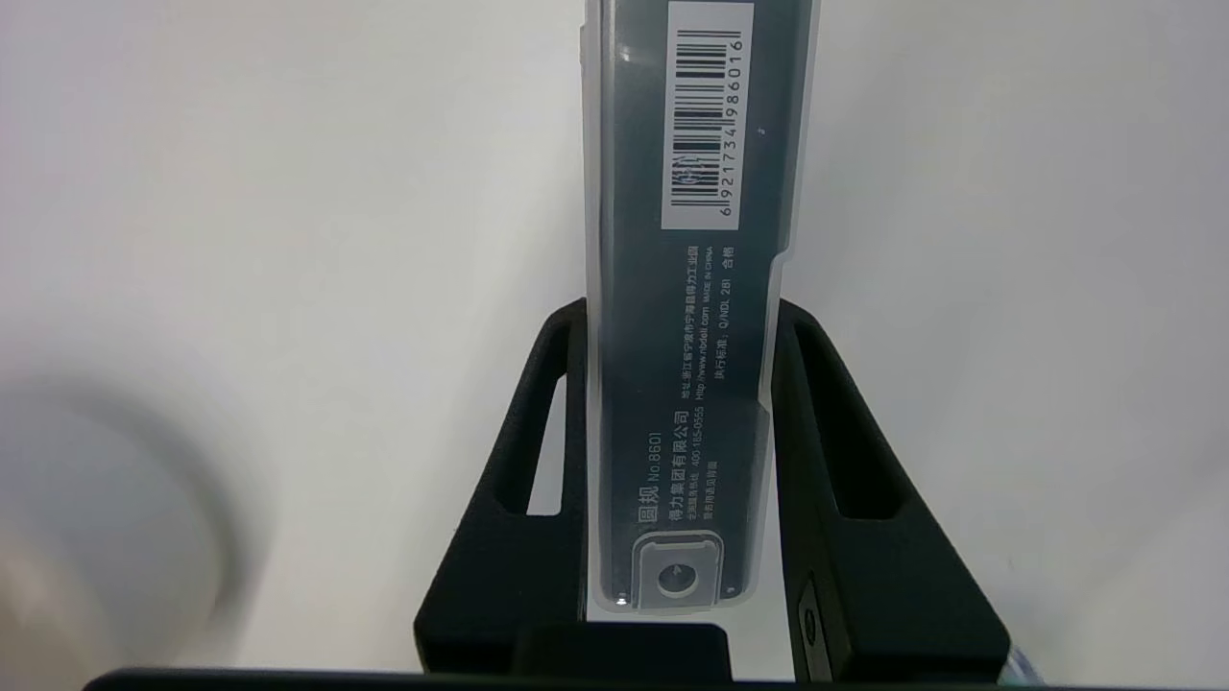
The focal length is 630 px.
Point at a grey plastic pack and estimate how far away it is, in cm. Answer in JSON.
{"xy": [697, 65], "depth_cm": 10.0}
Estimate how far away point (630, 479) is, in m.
0.127
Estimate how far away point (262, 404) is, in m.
0.213
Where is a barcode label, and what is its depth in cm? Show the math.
Position in the image: (706, 202)
Endpoints: (665, 114), (746, 118)
Span in pixels = sqrt((746 - 665)^2 + (118 - 114)^2) = 81 px
Real span: about 1.3 cm
Distance from the camera = focal length * real span / span in pixels = 630 * 1.3 / 81 = 10.1 cm
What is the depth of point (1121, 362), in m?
0.166
